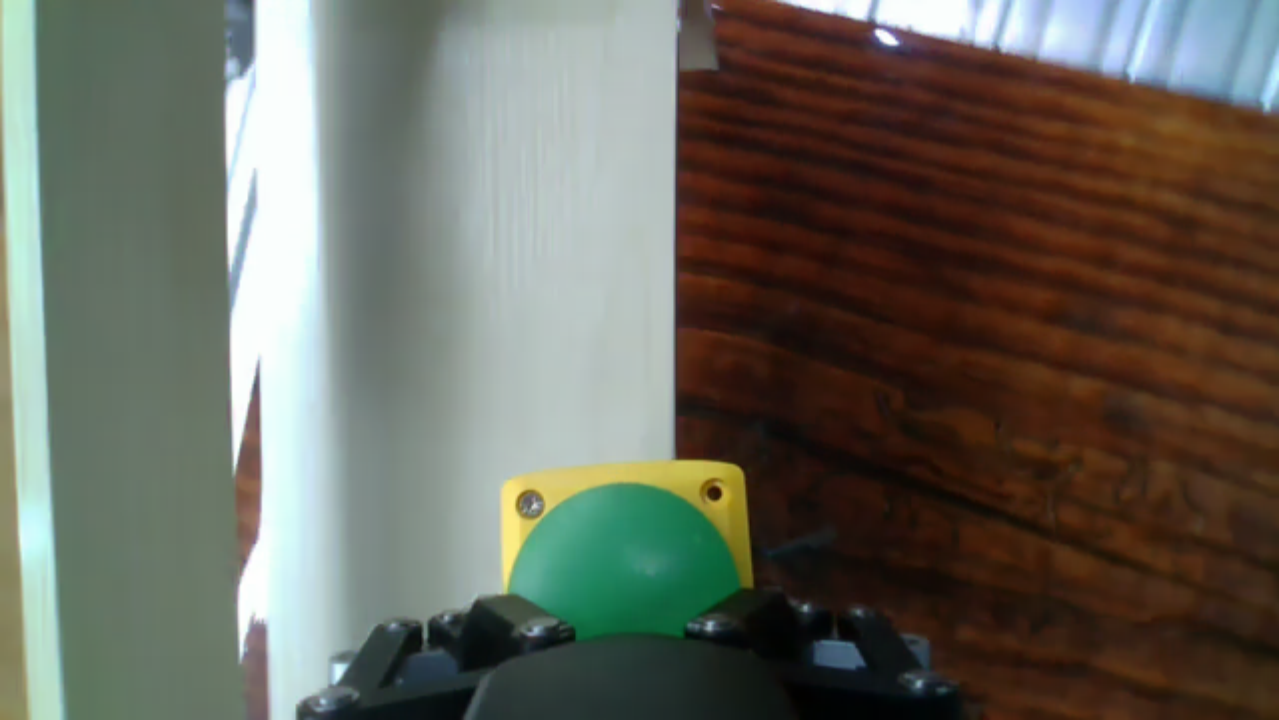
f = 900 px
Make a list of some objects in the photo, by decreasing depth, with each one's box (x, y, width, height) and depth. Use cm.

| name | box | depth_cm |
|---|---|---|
| white wooden board | [256, 0, 421, 716] | 35.4 |
| white wooden board | [4, 0, 240, 720] | 27.1 |

